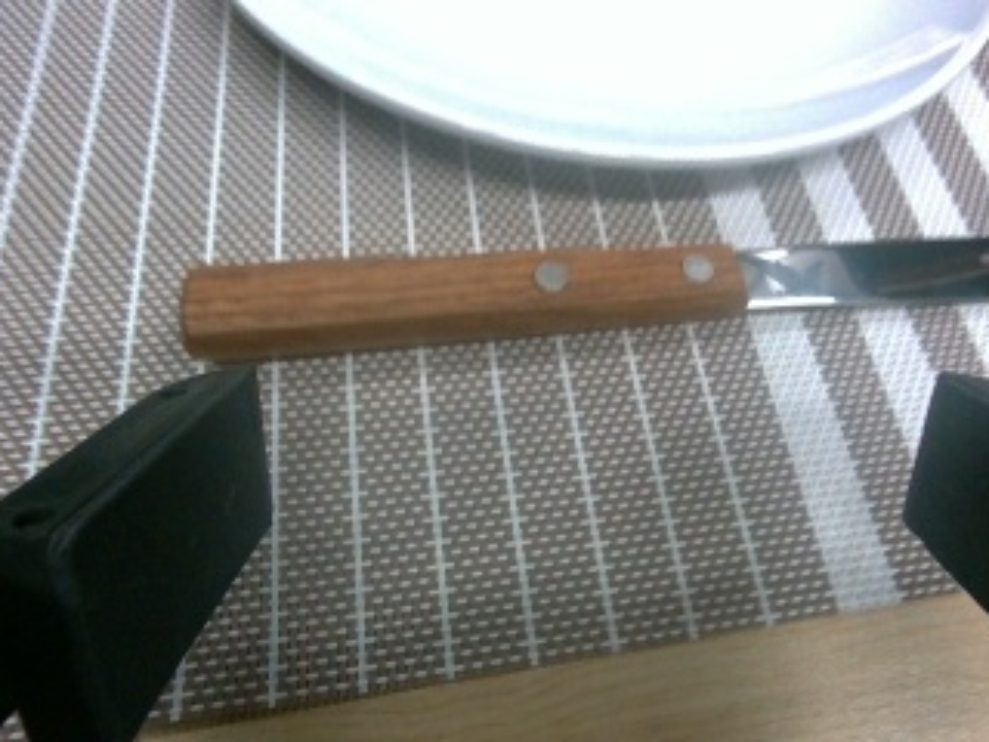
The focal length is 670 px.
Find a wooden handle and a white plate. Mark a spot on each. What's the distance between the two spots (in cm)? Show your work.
Wooden handle: pixel (468, 301), depth ≈ 11.5 cm
White plate: pixel (613, 69), depth ≈ 15.4 cm
Offset across the image ≈ 6.5 cm
Depth offset = 15.4 - 11.5 = 3.9 cm
Total distance = sqrt(offset across the image^2 + depth offset^2) = sqrt(6.5^2 + 3.9^2) = 7.6 cm
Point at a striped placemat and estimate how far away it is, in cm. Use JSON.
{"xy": [489, 499], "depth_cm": 11.2}
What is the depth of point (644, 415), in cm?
12.1
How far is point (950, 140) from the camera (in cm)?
15.7
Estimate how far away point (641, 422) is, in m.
0.12
